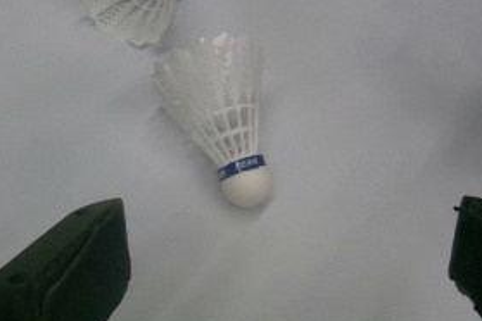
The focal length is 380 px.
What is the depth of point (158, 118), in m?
0.216
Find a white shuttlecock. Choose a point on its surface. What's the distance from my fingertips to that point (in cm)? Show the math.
Where the fingertips would meet: at (284, 216), depth ≈ 11.4 cm
White shuttlecock: at (132, 9), depth ≈ 24.3 cm
Forward = object depth - fingertip depth = 24.3 - 11.4 = 12.9 cm
Right of the fingertips ≈ -8.8 cm
Down from the fingertips ≈ -12.6 cm
Distance = √(forward² + right² + down²) = √(12.9² + (-8.8)² + (-12.6)²) = 20.1 cm
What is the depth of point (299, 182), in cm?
22.0
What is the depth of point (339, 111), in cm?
25.2
